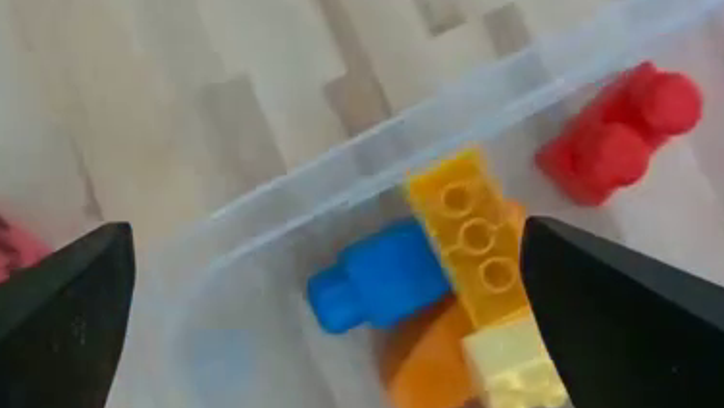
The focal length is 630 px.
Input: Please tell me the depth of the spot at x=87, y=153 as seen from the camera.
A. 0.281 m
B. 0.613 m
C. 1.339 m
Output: A.
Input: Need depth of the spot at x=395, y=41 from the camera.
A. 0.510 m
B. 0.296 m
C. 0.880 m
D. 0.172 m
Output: B.
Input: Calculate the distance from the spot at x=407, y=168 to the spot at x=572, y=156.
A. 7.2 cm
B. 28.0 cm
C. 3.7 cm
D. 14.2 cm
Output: A.
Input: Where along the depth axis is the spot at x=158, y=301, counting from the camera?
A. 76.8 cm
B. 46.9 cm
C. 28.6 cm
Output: C.
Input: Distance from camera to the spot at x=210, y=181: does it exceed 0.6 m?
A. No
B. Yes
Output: A.
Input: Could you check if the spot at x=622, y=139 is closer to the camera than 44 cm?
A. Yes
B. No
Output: A.
